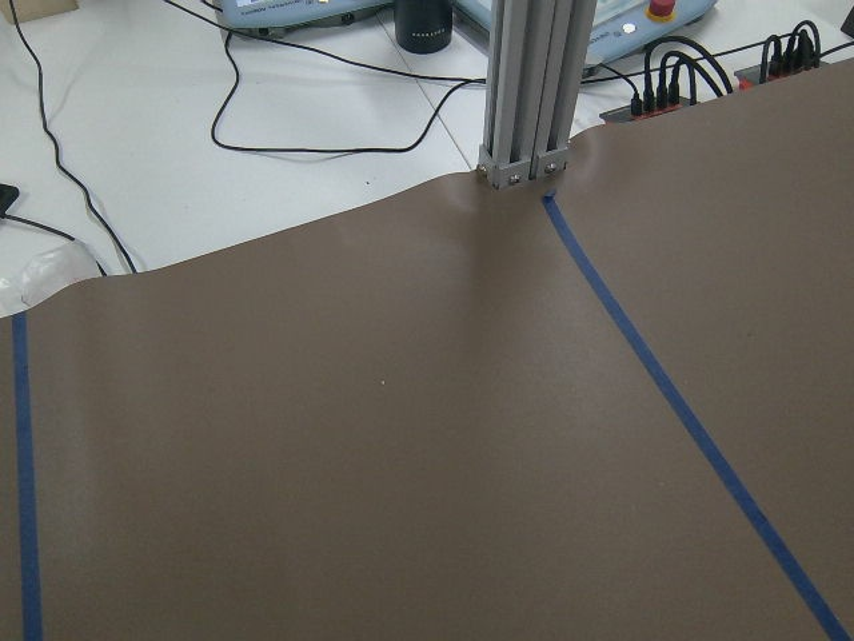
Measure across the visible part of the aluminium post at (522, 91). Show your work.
Physical span ≈ 6.6 cm
Edges: (487, 88), (576, 97)
Span in pixels = √((576 − 487)² + (97 − 88)²) = 89 px
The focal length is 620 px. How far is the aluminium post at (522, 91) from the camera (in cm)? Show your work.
Depth = focal length × physical span ÷ span in pixels = 620 × 6.6 ÷ 89 = 46.0 cm
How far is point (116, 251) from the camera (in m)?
0.612
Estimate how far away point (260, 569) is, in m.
0.352
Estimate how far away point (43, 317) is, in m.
0.446
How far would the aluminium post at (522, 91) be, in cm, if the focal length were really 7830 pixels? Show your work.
Depth = focal length × physical span ÷ span in pixels = 7830 × 6.6 ÷ 89 = 580.7 cm
